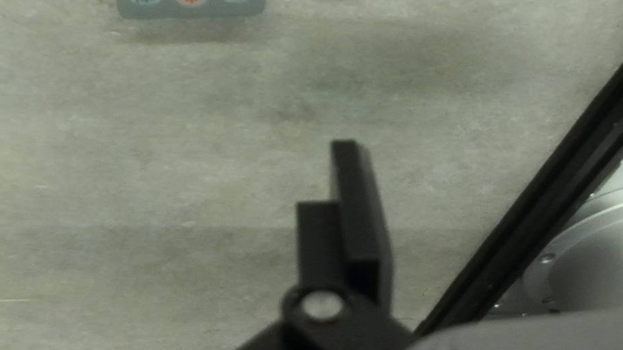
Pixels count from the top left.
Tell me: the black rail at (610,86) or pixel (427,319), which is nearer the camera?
The black rail at (610,86), by the look of it.
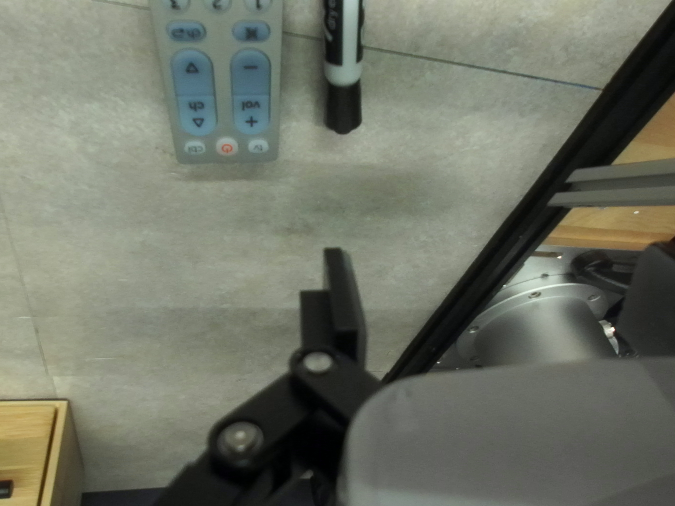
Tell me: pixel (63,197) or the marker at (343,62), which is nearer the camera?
The marker at (343,62), by the look of it.
